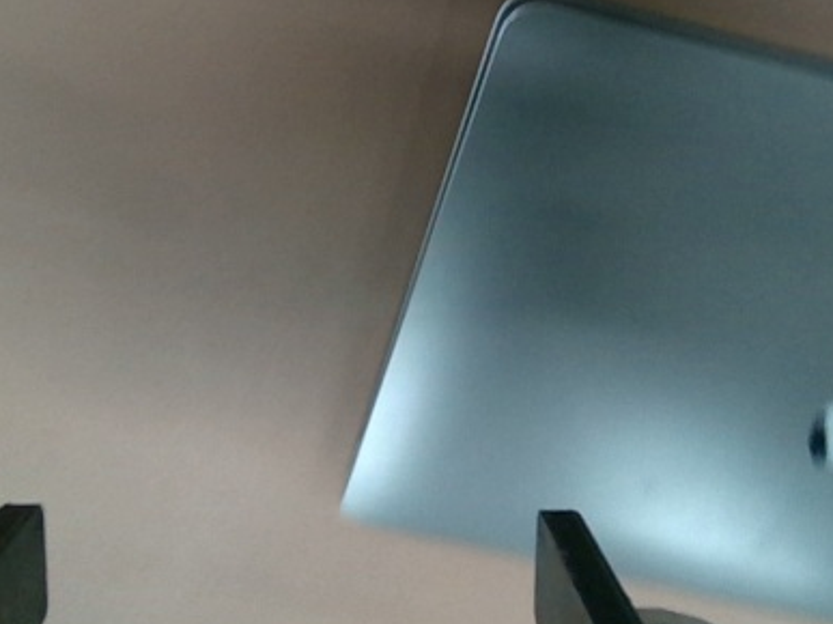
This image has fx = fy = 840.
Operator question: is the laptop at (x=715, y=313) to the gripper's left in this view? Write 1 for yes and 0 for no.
0
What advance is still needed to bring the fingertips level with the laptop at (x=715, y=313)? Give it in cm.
9.4 centimeters.
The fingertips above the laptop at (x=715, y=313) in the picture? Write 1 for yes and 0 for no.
0.
